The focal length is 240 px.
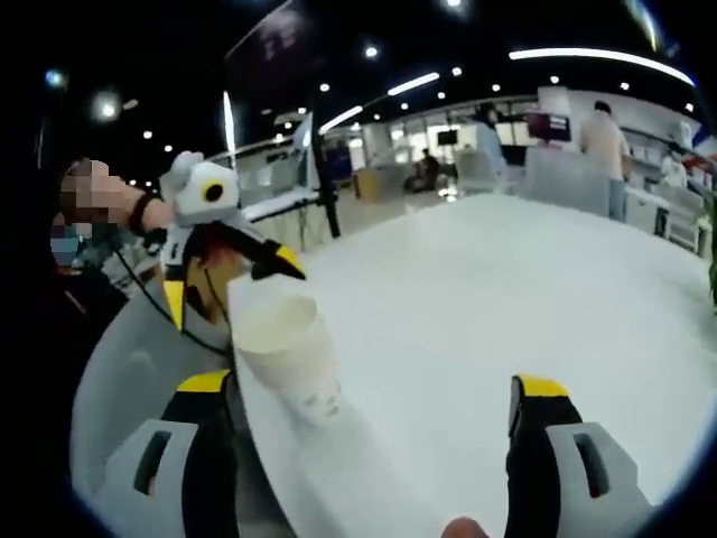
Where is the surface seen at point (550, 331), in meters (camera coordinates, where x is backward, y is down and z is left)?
(-0.244, 0.077, -0.240)

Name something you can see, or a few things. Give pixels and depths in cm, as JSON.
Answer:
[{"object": "cup", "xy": [289, 353], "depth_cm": 14.5}]

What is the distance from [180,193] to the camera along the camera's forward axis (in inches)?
7.27

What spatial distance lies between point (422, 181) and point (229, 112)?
4.548 meters

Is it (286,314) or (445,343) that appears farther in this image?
(445,343)

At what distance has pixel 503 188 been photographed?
180.9 centimetres

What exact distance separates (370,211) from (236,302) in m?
4.087

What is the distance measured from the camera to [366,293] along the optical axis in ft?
1.368

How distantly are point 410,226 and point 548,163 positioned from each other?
755 millimetres

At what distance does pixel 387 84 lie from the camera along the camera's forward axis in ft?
12.568

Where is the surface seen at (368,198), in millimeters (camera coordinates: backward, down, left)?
(-5198, -1677, 58)

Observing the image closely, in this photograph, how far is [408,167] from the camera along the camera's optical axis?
499.3 cm

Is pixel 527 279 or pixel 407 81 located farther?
pixel 407 81

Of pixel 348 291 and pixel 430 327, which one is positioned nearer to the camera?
pixel 430 327

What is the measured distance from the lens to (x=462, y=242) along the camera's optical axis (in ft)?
1.806

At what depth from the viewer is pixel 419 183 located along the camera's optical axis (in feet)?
16.821

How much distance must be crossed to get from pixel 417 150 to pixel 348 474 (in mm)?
5950

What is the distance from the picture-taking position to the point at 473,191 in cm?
201.0
